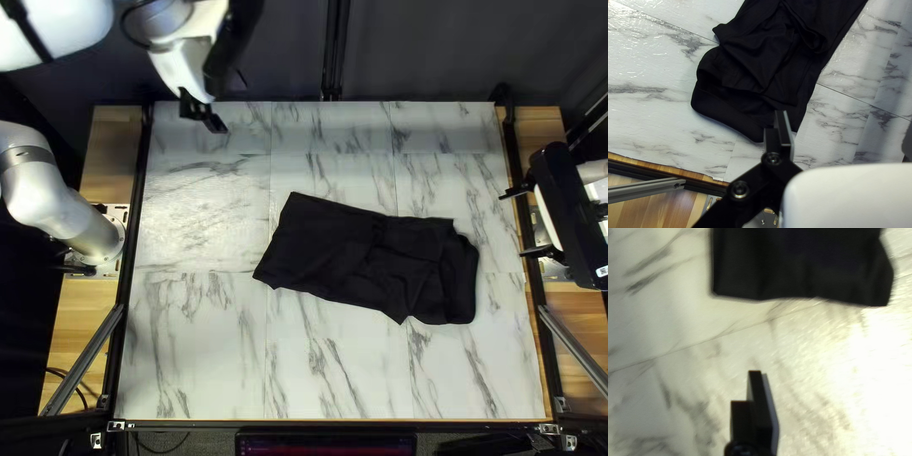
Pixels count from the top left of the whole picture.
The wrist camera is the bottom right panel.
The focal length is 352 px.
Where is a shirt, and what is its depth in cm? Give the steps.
Position in the image: (800, 254)
Edges: (711, 256), (887, 256)
Size in the image = 887 − 711 = 176 px
Actual size ≈ 22.7 cm
Depth = focal length × actual size ÷ size in the image = 352 × 22.7 ÷ 176 = 45.4 cm
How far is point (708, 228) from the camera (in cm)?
47.6
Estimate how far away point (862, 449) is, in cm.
53.5
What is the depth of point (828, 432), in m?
0.53
